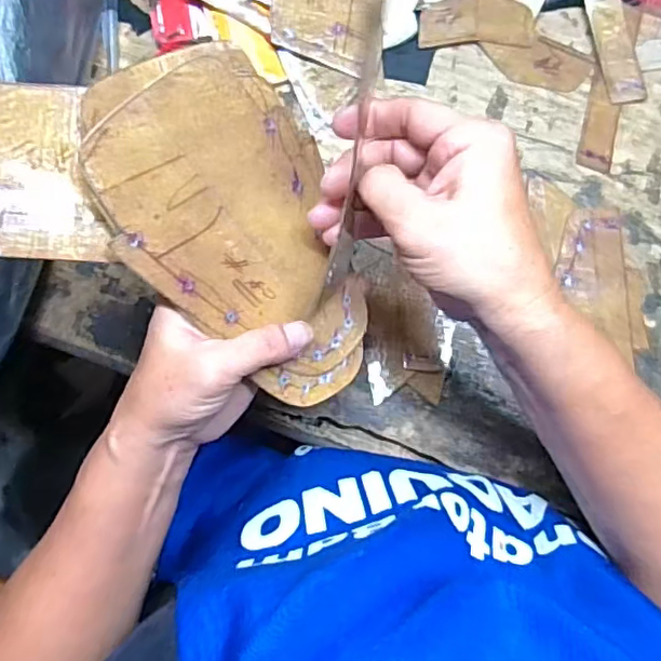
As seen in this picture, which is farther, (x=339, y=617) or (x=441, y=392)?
(x=441, y=392)

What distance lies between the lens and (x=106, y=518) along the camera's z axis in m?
0.309

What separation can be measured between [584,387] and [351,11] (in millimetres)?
322

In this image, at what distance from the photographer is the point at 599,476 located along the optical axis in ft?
0.910

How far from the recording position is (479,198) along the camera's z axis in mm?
239

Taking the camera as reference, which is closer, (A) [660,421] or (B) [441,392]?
(A) [660,421]

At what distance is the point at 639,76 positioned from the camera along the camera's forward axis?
434mm

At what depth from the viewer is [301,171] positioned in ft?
1.039

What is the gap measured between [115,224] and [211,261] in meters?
0.048

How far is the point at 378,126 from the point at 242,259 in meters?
0.092

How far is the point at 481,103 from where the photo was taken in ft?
1.460

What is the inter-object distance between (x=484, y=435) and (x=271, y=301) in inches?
7.45

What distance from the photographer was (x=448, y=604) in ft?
0.827

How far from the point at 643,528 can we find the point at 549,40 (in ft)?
1.128

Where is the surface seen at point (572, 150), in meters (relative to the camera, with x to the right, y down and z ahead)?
(0.175, -0.131, 0.436)

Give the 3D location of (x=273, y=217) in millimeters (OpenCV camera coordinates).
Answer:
(-29, -58, 310)

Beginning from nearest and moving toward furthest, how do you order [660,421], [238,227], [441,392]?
[660,421] → [238,227] → [441,392]

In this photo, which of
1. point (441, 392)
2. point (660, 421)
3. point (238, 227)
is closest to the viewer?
point (660, 421)

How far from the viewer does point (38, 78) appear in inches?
15.66

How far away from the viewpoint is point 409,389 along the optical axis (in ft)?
1.376

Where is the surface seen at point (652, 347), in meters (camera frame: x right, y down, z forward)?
(0.220, 0.010, 0.418)

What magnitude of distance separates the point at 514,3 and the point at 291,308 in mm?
301

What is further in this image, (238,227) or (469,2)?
(469,2)
